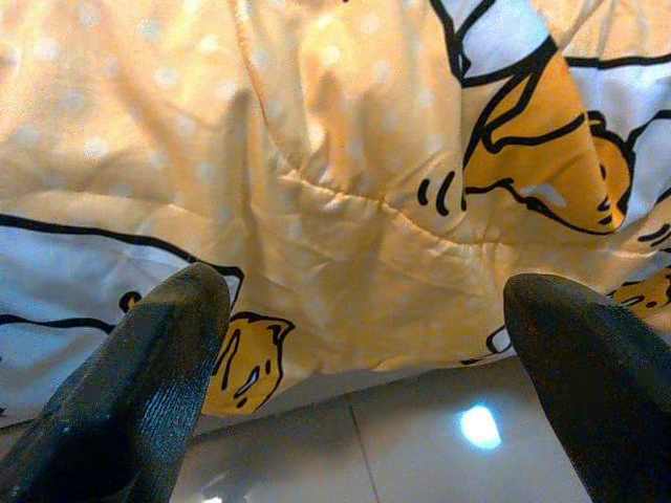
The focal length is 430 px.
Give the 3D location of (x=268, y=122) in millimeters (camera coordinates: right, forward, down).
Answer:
(-37, 231, -70)

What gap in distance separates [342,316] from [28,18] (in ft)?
0.90

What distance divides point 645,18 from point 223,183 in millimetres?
281

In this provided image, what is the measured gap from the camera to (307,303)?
321 millimetres

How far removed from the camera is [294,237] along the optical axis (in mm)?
272

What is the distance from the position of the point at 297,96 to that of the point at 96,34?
0.11 meters

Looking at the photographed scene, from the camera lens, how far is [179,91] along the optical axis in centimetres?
21.8

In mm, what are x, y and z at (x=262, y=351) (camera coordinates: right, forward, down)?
(-60, 346, 83)

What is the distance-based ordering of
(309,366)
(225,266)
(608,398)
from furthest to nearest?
(309,366) → (225,266) → (608,398)

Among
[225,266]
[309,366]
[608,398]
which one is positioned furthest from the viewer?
[309,366]

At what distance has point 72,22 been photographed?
215mm

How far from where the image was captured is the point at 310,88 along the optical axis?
0.766 ft

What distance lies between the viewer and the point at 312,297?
318mm

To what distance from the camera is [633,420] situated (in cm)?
6.3

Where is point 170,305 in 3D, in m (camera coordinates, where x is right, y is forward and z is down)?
(-0.030, 0.077, 0.010)

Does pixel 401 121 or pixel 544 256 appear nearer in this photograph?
pixel 401 121

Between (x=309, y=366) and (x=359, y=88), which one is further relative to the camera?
(x=309, y=366)

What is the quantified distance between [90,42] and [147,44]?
28mm

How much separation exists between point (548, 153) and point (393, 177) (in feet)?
0.33

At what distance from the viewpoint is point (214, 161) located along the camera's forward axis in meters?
0.23

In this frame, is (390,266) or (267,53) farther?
(390,266)

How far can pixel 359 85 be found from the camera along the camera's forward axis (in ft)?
0.76

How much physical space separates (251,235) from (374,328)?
0.17 metres
